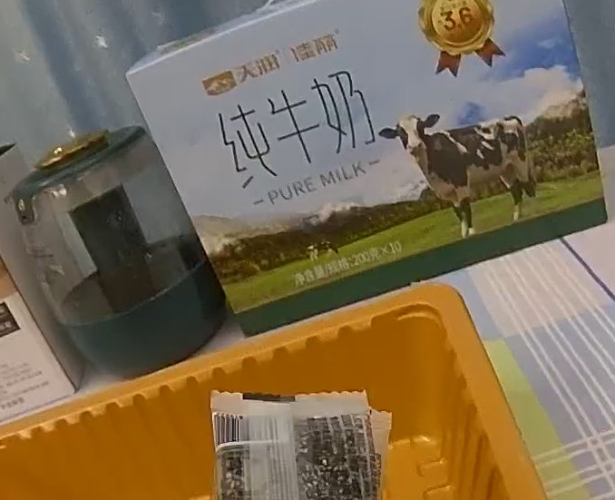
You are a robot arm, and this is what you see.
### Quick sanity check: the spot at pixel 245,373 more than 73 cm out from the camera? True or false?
false

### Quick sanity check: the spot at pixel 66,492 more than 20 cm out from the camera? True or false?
true

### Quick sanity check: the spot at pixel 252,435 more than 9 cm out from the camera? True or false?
true

